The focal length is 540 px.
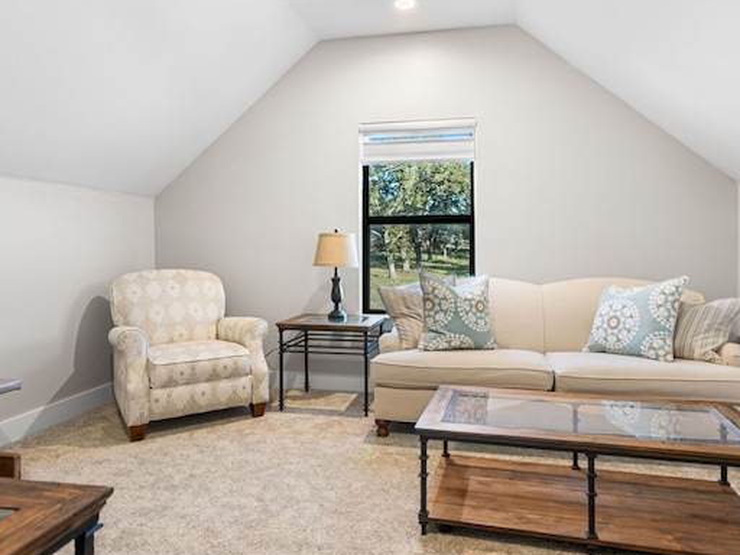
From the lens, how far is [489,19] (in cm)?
373

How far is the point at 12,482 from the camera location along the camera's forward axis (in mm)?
1224

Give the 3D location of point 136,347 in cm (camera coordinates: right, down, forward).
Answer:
(-134, 40, 314)

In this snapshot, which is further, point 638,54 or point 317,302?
point 317,302

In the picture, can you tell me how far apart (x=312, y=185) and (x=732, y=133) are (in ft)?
9.05

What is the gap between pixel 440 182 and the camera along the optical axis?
4.16m

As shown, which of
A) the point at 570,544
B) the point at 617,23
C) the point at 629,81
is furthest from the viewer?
the point at 629,81

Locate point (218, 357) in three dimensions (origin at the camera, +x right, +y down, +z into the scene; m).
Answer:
(-0.92, 0.49, 3.34)

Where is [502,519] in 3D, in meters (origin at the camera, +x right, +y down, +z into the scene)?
(0.50, 0.90, 2.05)

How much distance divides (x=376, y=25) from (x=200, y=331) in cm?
254

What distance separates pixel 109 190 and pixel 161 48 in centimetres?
130

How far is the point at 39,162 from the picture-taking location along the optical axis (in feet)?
10.2

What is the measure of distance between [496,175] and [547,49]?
96 cm

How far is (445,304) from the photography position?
3.25m

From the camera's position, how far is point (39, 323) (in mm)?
3347

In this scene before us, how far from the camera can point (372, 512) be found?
2.28 m

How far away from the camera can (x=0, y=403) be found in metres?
3.09

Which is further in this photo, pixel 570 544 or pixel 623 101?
pixel 623 101

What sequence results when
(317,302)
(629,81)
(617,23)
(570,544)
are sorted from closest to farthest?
(570,544)
(617,23)
(629,81)
(317,302)

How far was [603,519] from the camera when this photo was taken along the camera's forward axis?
6.69 ft

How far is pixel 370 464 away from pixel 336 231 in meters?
1.83

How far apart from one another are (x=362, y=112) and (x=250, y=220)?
122 cm
